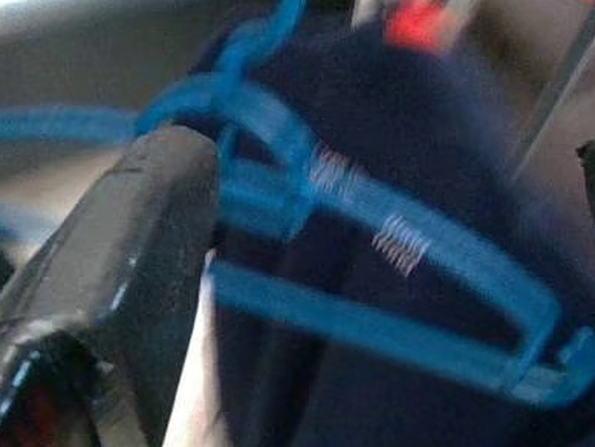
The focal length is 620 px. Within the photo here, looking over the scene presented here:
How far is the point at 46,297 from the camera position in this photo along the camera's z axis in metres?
0.061

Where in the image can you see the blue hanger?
(352, 199)

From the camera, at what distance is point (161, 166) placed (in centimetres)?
7.9

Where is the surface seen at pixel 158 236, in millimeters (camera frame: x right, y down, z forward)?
(-16, 1, 70)

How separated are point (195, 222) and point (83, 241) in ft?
0.062

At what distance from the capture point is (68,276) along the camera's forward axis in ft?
0.206

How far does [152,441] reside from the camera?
72 mm

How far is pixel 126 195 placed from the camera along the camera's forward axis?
7.3 cm

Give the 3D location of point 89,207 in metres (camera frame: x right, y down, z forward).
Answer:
(-0.024, -0.002, 0.073)

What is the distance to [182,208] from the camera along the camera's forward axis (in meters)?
0.078

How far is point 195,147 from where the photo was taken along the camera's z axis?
88 millimetres

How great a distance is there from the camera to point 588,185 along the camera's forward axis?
0.330 ft
